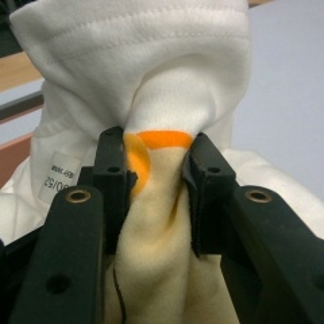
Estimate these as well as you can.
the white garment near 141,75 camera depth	95mm.
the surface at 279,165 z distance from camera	333mm.
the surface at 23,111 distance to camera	226mm.
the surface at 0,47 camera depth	1450mm.
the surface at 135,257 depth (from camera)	78mm.
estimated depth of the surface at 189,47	94mm.
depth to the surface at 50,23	92mm.
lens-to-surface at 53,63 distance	98mm.
